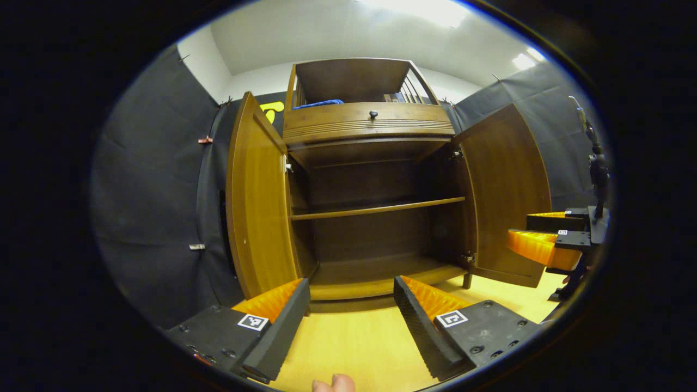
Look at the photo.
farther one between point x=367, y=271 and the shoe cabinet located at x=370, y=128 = point x=367, y=271
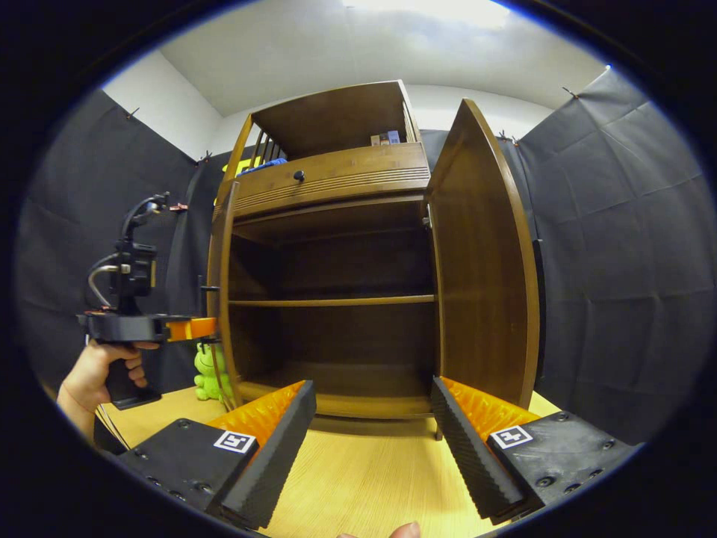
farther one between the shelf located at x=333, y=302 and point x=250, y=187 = point x=250, y=187
